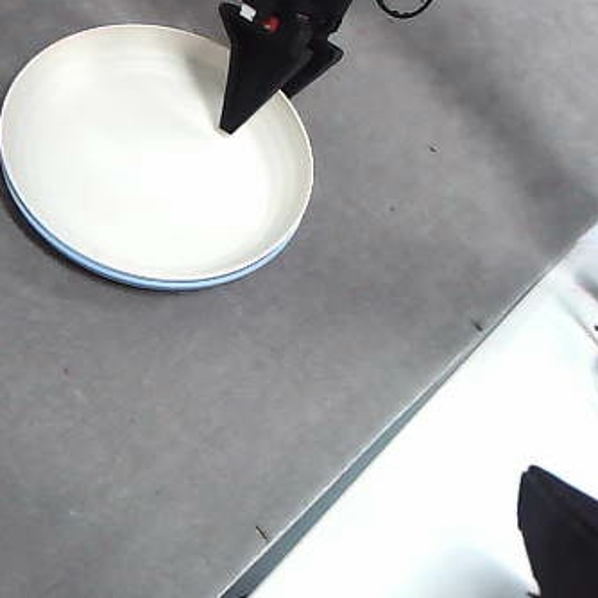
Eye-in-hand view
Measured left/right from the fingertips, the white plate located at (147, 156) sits 0.064 metres left.
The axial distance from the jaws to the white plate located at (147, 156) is 0.441 metres.
